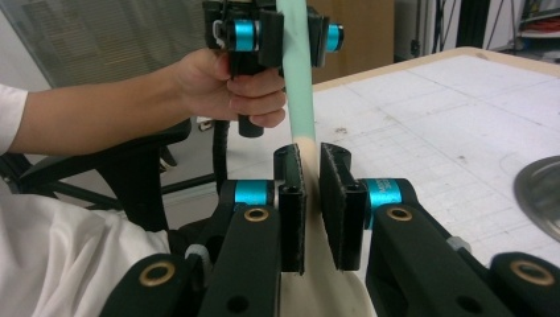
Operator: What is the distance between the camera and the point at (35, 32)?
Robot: about 1.933 m
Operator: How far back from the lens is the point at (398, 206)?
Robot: about 0.069 m
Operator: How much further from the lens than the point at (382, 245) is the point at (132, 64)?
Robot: about 2.101 m
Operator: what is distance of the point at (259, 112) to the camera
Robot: about 0.266 m
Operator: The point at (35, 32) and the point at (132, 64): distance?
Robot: about 0.607 m
